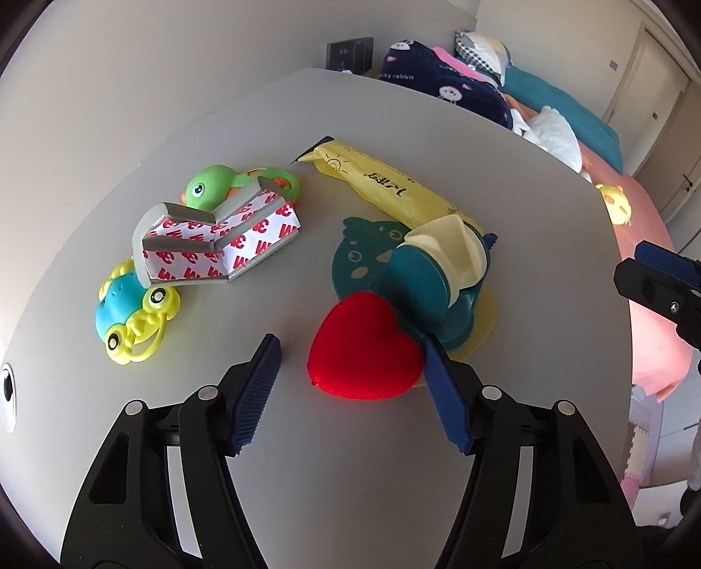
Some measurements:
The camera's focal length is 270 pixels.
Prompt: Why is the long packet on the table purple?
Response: The long packet isn't purple; it's yellow.

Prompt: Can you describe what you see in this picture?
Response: A grey tabletop holds small colourful toys, a silver, red and white wrapped item, a yellow packet, a teal object and a red heart-shaped item near my gripper, with a bed in the background.

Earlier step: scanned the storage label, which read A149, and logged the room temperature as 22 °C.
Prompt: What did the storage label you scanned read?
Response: It read A149.

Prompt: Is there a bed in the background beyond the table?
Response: Yes, there is a bed beyond the table.

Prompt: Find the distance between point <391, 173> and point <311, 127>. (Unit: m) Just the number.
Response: 0.116

